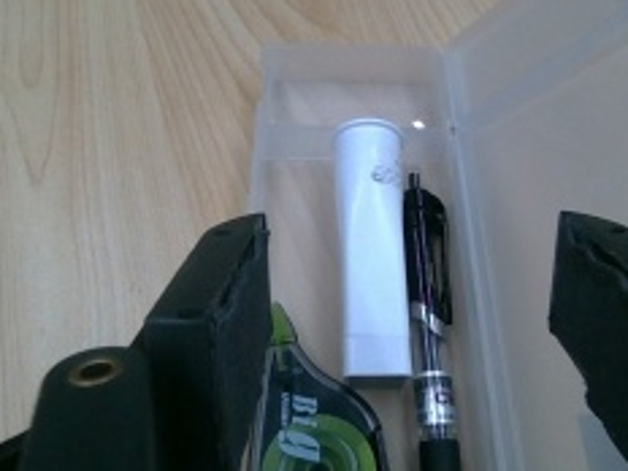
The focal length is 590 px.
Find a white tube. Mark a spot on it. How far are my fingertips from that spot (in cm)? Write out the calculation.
Where the fingertips would meet: pixel (407, 259), depth ≈ 11.2 cm
White tube: pixel (369, 139), depth ≈ 20.3 cm
Ahead = object depth - fingertip depth = 20.3 - 11.2 = 9.1 cm
Right of the fingertips ≈ -0.6 cm
Down from the fingertips ≈ -3.5 cm
Total distance = sqrt(ahead^2 + right^2 + down^2) = sqrt(9.1^2 + (-0.6)^2 + (-3.5)^2) = 9.8 cm
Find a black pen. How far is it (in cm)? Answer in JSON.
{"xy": [423, 212], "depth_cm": 20.6}
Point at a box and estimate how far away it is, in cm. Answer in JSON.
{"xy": [537, 112], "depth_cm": 20.5}
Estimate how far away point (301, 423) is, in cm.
16.3
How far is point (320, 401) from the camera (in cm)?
16.7
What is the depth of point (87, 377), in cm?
6.6
